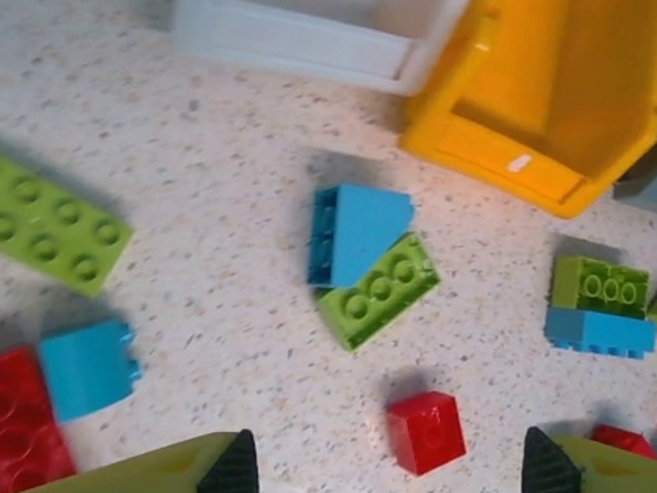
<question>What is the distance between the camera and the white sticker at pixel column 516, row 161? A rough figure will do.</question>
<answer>I'd estimate 31 cm.</answer>
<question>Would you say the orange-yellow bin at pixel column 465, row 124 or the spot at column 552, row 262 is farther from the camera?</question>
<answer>It's the spot at column 552, row 262.</answer>
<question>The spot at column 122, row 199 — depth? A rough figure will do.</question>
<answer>The spot at column 122, row 199 sits about 27 cm away.</answer>
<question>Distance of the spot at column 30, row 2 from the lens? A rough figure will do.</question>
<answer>26 cm.</answer>
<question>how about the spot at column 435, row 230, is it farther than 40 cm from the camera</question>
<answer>No</answer>
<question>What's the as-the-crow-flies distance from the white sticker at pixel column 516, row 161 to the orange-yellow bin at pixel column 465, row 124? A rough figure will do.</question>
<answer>Just about 4 cm.</answer>
